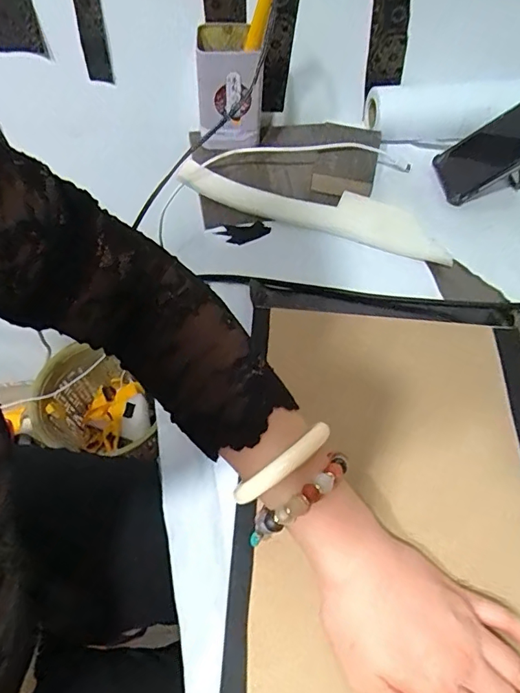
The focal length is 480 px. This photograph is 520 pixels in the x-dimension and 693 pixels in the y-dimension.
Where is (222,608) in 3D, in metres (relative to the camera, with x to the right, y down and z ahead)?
(-0.030, 0.209, 0.380)

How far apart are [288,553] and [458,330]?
0.25 metres

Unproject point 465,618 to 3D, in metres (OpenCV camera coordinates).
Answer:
(0.127, 0.168, 0.295)

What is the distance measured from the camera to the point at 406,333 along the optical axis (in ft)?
1.42

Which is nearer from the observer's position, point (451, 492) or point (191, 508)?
point (451, 492)

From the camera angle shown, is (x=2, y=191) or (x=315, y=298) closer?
(x=2, y=191)

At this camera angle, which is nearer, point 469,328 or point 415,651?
point 415,651

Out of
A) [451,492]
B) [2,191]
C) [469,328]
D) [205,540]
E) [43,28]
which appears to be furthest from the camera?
[43,28]

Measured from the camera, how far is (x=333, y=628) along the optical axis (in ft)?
0.94

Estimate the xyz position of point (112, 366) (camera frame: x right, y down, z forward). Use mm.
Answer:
(-323, 45, 1048)

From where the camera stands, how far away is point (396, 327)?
0.44m

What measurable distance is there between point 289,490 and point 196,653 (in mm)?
185

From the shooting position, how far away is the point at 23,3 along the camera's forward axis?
48.2 cm

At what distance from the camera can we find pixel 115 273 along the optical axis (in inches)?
11.78

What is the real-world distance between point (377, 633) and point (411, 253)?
0.36m

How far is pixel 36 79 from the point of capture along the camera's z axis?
54.0 centimetres

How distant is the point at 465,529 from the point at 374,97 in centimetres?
51.3

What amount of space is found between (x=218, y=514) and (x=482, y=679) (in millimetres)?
213

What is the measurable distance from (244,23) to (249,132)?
0.11 meters

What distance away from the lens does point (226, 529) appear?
0.40 meters

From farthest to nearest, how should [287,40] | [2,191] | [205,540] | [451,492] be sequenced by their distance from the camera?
1. [287,40]
2. [205,540]
3. [451,492]
4. [2,191]

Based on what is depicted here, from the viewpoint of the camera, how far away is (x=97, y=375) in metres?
1.06

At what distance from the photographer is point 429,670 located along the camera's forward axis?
27.2 centimetres
